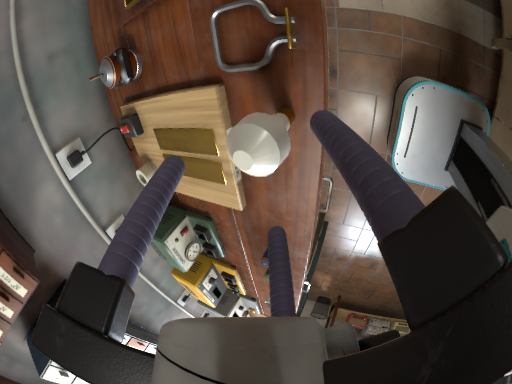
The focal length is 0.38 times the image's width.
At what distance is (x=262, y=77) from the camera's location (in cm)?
22.6

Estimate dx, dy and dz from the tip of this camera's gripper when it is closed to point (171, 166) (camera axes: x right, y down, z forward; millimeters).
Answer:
(-53, -4, -26)

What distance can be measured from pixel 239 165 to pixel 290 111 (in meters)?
0.116

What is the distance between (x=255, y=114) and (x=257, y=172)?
5.5cm

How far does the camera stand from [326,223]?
1515 mm

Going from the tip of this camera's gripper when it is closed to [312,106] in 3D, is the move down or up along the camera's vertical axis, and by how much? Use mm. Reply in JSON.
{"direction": "up", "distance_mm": 96}

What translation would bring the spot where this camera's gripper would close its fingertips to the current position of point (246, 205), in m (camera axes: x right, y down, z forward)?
(-0.020, 0.039, 0.266)

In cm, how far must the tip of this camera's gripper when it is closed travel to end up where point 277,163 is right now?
4.0

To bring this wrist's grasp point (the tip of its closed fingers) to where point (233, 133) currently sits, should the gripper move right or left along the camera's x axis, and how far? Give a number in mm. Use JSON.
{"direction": "left", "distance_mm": 21}

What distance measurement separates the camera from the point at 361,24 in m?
0.611

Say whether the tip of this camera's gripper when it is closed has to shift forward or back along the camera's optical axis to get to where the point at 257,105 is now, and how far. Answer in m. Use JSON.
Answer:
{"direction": "forward", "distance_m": 0.116}

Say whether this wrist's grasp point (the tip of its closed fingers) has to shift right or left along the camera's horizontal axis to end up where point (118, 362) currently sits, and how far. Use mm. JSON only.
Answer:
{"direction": "left", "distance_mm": 39}

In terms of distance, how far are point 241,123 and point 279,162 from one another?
0.048 metres

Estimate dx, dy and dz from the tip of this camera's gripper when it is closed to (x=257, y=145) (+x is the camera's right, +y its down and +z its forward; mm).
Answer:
(1, -27, 19)

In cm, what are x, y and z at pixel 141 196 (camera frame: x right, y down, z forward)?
(-5.8, 0.2, 8.8)

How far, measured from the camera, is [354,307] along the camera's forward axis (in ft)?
7.652

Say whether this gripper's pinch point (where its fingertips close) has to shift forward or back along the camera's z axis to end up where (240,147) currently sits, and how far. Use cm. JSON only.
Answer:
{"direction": "forward", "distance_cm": 2.1}

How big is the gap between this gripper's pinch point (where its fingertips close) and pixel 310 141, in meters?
0.149

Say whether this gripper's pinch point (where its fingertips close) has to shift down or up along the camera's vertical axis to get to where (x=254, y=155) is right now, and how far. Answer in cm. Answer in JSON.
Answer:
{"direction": "up", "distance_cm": 1.9}

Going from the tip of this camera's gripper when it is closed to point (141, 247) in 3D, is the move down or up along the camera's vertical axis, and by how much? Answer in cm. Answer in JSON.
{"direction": "down", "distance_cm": 3.5}
